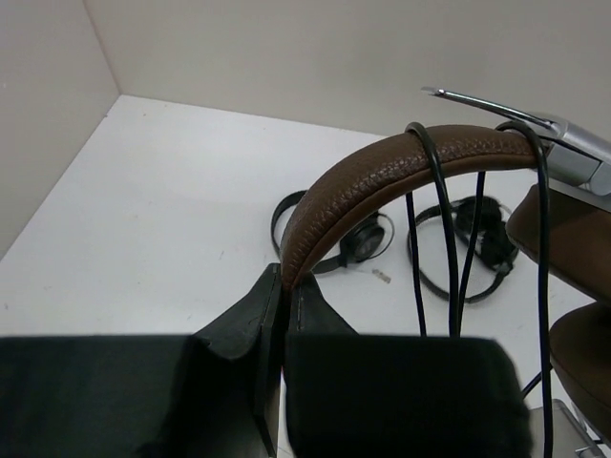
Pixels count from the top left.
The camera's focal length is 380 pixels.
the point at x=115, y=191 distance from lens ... 0.608 metres
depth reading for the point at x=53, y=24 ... 0.552 metres
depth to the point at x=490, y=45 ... 0.553 metres
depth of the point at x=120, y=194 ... 0.606 metres
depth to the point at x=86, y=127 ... 0.661 metres
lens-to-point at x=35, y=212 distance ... 0.574 metres
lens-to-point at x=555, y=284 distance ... 0.566 metres
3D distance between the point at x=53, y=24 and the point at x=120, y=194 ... 0.264 metres
